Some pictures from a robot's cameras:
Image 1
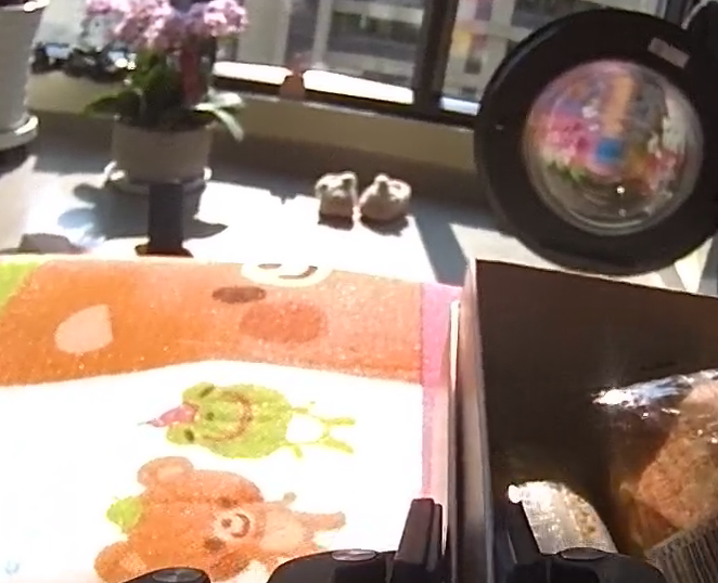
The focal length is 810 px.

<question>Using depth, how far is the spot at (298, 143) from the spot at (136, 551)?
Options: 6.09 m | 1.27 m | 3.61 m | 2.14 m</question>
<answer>2.14 m</answer>
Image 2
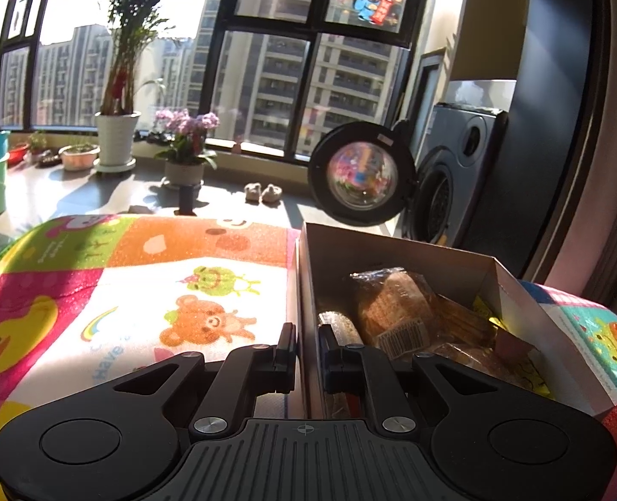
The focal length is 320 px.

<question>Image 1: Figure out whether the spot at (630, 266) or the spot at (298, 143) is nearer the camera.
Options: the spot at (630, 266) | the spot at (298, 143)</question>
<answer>the spot at (630, 266)</answer>
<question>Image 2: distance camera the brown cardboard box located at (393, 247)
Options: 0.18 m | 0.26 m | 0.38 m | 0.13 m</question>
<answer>0.26 m</answer>
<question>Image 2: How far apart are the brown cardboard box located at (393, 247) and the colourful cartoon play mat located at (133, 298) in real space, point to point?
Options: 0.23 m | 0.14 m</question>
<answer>0.23 m</answer>
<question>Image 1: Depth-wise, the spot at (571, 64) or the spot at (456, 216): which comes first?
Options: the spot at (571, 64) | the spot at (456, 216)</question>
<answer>the spot at (571, 64)</answer>
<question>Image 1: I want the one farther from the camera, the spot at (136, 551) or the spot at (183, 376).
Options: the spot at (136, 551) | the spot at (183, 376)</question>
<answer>the spot at (183, 376)</answer>
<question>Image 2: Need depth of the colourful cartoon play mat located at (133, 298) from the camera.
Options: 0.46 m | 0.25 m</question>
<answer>0.25 m</answer>
